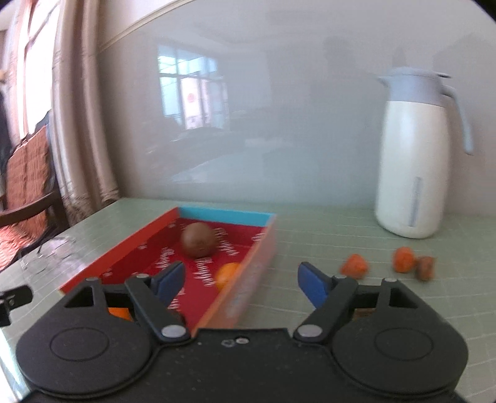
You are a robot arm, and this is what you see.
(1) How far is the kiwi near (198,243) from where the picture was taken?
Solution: 30.4 cm.
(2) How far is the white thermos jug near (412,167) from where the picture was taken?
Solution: 26.1 cm.
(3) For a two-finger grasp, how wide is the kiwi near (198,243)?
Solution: 4.9 cm.
